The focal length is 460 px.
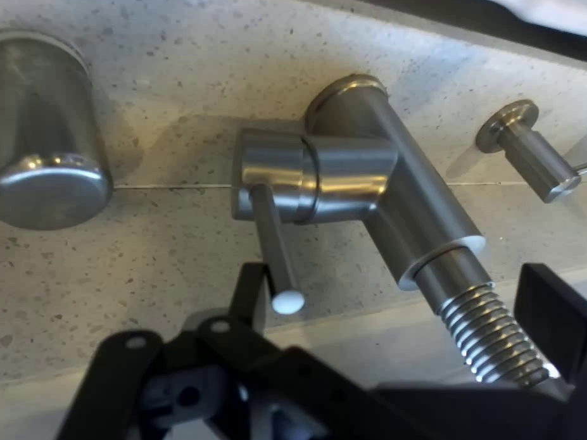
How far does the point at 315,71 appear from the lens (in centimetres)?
25.2

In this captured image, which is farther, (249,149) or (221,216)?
(221,216)

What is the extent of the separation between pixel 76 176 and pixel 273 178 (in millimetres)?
78

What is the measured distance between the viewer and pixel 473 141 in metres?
0.370

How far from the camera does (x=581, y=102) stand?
0.384 metres

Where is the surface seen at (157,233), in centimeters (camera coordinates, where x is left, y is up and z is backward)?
(7.3, -0.7, -25.3)

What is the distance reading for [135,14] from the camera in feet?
0.630

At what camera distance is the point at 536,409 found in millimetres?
87

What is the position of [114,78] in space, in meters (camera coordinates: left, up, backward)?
(0.080, 0.064, -0.211)

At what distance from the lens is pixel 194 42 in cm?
21.1

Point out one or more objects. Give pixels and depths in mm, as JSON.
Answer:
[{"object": "soap pump", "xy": [537, 158], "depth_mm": 339}, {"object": "metal cylinder", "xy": [42, 132], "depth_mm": 162}]

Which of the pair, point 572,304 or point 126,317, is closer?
point 572,304

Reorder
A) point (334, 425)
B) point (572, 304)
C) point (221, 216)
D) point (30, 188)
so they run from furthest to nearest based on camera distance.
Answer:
point (221, 216)
point (30, 188)
point (572, 304)
point (334, 425)

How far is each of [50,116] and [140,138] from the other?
0.249ft

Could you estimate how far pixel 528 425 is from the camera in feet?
0.273

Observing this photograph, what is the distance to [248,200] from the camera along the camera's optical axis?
20.7cm

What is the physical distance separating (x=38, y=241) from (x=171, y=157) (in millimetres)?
79

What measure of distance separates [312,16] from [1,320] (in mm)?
194
